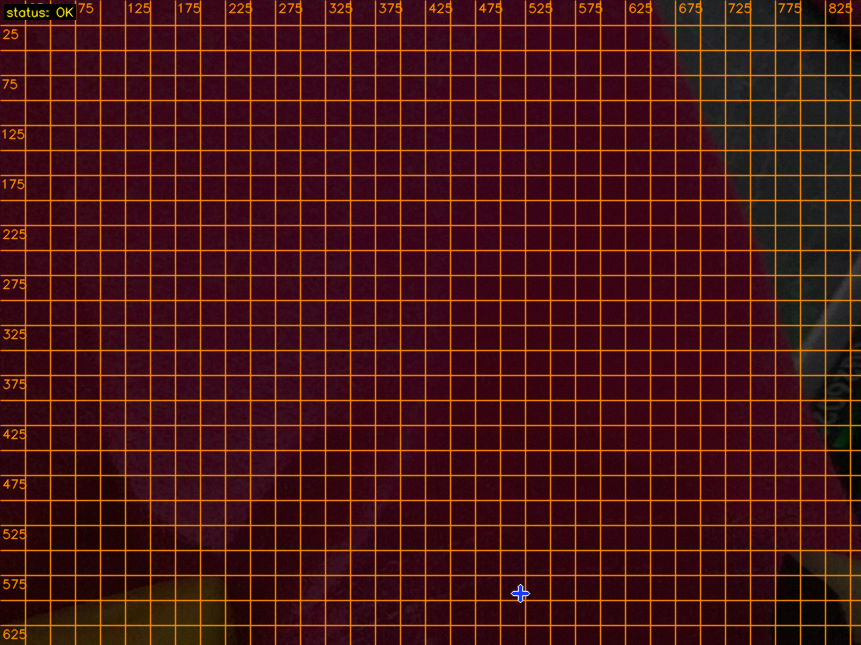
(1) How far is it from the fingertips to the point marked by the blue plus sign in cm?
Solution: approximately 2 centimeters
